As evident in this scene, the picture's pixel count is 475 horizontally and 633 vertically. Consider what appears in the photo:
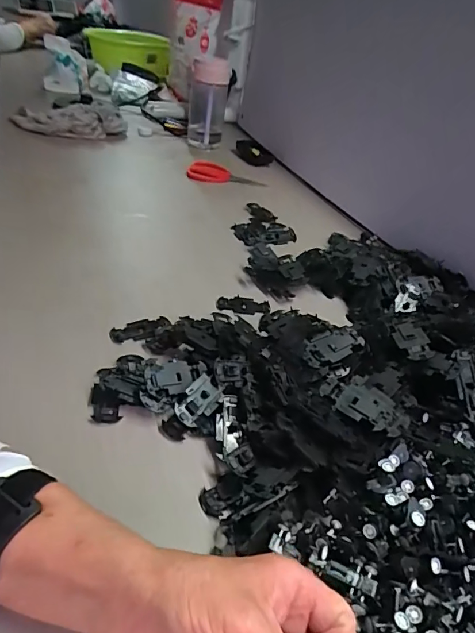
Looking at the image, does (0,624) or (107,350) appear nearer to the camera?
(0,624)

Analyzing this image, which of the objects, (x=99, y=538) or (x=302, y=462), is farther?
(x=302, y=462)

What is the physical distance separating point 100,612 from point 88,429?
169 mm

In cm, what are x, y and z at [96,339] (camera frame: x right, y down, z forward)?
(-14.8, 2.4, 46.5)

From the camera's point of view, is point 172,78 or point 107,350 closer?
point 107,350

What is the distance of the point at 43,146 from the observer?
2.776 ft

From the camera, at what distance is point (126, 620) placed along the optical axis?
22.0 centimetres

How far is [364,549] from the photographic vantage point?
30.4cm

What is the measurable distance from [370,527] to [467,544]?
71 millimetres

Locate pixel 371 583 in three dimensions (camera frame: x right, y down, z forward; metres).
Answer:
(0.086, 0.172, 0.285)

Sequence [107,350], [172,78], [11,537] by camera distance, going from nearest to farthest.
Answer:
[11,537] < [107,350] < [172,78]

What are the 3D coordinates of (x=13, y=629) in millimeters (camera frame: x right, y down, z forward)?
(-126, 176, 249)

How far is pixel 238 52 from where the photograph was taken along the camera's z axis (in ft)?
3.682

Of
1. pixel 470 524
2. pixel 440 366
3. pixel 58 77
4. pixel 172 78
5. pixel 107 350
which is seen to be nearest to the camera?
pixel 470 524

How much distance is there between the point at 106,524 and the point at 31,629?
2.87 inches

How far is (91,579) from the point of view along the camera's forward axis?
0.757ft

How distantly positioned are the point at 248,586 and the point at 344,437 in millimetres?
165

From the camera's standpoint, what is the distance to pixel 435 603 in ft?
0.896

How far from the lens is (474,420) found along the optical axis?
0.393m

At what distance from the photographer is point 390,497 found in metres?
0.329

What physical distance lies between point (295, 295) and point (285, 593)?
1.260ft

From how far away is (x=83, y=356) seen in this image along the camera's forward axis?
1.442 feet

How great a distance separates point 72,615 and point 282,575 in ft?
0.370
